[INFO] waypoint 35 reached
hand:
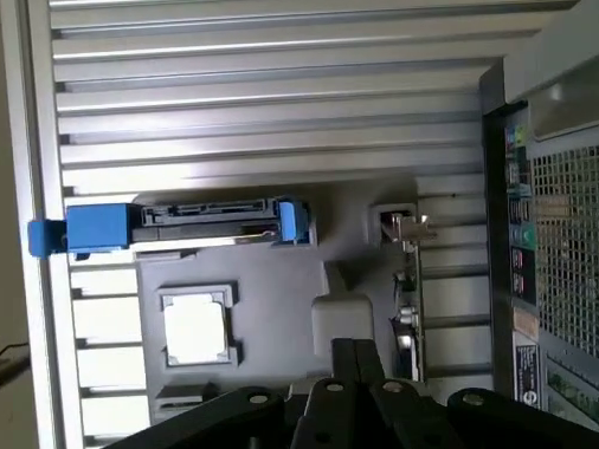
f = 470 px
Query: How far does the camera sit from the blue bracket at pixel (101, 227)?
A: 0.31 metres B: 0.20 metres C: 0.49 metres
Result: B
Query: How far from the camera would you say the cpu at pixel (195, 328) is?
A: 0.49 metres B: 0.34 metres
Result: B
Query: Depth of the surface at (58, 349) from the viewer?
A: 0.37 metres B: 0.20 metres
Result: A
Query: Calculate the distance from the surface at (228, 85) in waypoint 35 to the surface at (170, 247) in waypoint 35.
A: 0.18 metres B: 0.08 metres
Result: A
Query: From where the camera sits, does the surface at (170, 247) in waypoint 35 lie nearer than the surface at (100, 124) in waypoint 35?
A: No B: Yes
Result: B
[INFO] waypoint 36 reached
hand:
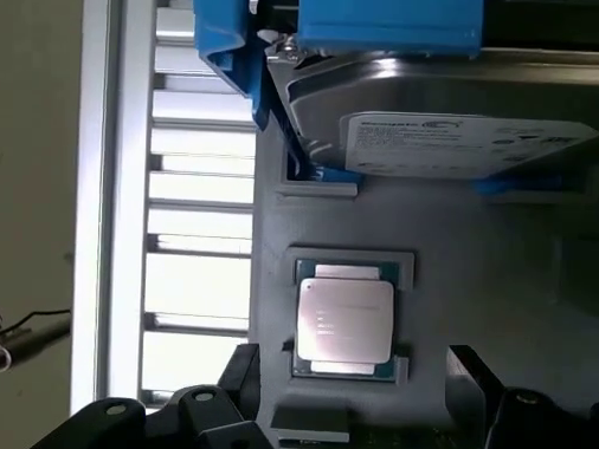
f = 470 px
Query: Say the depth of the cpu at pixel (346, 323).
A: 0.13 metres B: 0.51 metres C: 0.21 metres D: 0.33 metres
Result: C
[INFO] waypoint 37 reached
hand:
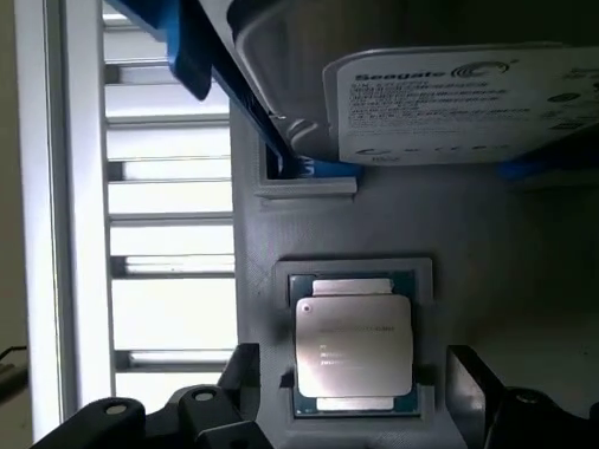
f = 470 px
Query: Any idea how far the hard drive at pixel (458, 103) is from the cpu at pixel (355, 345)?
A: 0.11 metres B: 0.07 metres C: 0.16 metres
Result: A
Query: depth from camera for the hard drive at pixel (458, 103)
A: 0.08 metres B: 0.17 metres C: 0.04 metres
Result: A
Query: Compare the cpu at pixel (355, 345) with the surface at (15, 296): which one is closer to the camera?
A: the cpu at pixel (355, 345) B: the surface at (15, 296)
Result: A
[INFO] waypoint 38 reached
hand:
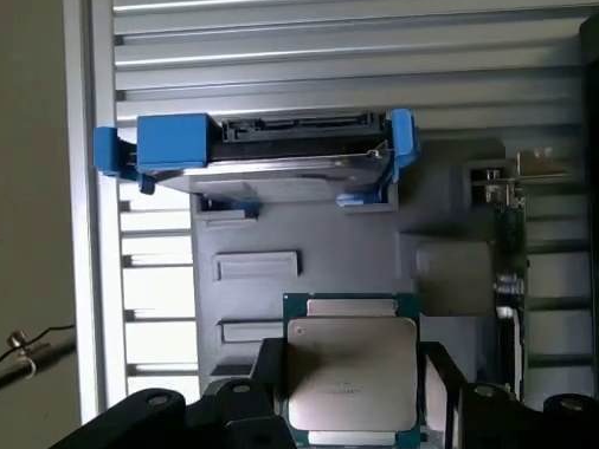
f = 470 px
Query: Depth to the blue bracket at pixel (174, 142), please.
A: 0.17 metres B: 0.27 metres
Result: A
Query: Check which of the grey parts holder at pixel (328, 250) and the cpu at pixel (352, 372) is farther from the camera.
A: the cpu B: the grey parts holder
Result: B
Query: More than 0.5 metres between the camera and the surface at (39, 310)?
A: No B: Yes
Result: B
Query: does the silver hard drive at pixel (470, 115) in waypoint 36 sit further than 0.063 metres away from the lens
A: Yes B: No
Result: A
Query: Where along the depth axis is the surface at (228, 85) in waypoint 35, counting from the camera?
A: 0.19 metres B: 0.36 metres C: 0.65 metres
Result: B
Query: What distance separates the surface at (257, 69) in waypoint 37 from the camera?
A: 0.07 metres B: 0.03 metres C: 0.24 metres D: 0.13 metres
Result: A
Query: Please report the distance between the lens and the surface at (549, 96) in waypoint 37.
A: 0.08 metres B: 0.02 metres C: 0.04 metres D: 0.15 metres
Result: A
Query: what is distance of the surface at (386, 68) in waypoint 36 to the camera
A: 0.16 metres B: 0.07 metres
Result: B
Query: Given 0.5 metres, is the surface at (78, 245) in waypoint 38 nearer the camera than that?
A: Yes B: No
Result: A
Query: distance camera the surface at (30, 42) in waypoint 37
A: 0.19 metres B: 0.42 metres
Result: A
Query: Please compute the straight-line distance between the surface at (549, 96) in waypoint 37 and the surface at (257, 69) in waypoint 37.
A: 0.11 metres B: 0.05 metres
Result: B
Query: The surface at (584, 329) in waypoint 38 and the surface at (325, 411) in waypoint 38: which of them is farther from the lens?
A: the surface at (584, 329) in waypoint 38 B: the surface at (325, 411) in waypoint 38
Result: A
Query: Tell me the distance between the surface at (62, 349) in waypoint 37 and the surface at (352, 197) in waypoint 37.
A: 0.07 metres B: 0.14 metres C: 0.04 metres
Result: B
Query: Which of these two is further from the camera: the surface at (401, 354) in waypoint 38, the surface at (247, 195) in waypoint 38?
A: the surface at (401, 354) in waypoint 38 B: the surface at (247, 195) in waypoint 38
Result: B
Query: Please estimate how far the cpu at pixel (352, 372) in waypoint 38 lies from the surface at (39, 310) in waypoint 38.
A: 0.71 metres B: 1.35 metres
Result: B
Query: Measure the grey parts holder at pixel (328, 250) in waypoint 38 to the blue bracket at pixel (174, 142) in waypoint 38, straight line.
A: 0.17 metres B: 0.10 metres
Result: A
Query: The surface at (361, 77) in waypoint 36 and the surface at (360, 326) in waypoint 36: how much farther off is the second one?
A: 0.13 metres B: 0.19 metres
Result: A
